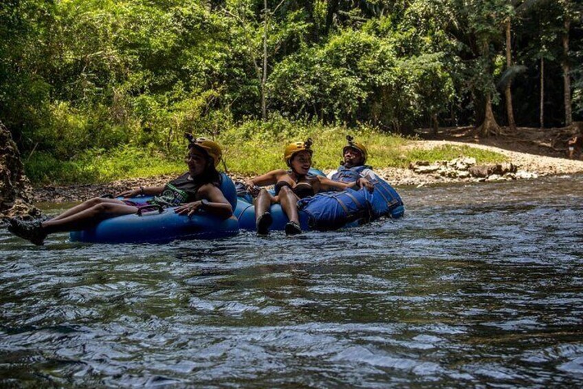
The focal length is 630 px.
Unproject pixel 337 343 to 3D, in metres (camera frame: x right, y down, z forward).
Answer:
(0.20, 0.65, 2.76)

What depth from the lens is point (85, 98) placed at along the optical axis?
19844mm

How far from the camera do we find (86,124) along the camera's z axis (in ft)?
61.3

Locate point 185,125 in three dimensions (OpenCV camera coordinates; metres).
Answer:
(-3.22, -2.10, 19.38)

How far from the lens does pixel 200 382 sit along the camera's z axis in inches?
90.7

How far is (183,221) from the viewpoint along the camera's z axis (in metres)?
6.61

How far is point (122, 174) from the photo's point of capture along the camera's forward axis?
16.3 m

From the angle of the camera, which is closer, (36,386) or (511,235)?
(36,386)

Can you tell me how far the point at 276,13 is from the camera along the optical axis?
27375mm

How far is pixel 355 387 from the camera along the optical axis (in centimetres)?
224

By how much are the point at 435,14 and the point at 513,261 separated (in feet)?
74.5

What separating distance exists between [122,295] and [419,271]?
207 cm

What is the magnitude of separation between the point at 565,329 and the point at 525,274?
151 cm

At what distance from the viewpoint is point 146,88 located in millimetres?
22047

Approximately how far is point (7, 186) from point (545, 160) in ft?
55.6

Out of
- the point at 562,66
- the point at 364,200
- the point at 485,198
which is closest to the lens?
the point at 364,200

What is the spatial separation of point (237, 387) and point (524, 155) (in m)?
21.1

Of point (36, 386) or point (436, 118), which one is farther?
point (436, 118)

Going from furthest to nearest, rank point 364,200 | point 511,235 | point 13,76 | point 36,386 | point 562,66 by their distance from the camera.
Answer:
1. point 562,66
2. point 13,76
3. point 364,200
4. point 511,235
5. point 36,386

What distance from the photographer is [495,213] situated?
28.7ft

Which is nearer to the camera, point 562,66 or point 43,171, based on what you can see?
point 43,171

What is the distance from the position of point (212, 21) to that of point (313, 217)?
18.2 m

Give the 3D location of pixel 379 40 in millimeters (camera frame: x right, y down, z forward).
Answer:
(3494, -6090, 25109)
